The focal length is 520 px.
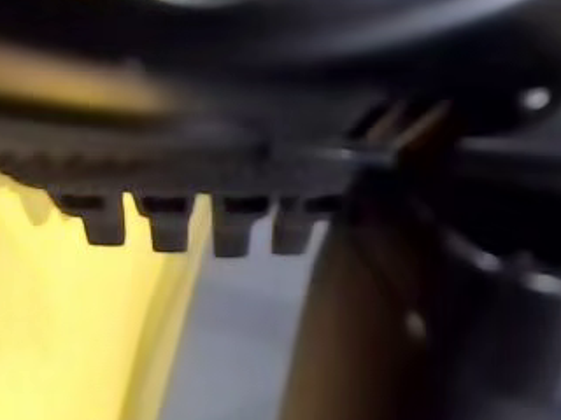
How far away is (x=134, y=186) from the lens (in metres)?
0.07

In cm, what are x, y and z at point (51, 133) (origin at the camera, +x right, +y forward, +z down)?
(-2.3, 5.2, -0.8)

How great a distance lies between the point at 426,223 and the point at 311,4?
0.073ft

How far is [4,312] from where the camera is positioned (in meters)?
0.18

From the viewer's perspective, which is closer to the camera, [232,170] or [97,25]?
[97,25]

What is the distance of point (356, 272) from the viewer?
60mm

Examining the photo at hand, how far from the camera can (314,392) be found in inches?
2.53

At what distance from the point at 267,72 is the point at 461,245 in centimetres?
2.4

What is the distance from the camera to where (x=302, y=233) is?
0.12 m

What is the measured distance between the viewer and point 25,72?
46 millimetres

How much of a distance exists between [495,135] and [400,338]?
0.02 m

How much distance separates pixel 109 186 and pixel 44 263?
0.492ft

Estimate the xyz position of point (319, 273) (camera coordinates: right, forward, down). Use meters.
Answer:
(0.005, 0.069, 0.008)

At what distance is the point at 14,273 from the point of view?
0.588ft

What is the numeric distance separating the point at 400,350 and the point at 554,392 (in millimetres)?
14

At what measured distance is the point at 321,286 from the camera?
67 millimetres

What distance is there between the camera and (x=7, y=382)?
0.19m

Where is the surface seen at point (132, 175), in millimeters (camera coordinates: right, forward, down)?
(-19, 68, -4)
